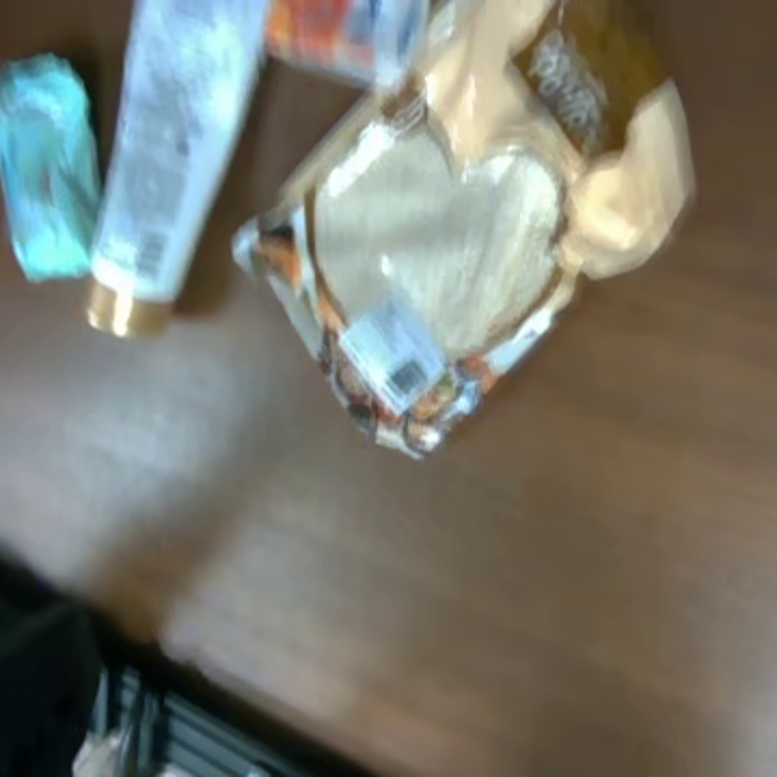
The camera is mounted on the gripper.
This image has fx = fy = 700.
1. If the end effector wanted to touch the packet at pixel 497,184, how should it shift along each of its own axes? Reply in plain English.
The fingertips will meet the packet at pixel 497,184 after a gripper-frame move of 2.2 cm to the right, 2.3 cm up and 25.2 cm forward.
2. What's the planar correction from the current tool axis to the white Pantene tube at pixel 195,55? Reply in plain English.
Move 12.6 cm to the left and 7.7 cm up.
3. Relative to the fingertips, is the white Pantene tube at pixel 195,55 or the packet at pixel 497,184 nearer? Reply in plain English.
closer: the packet
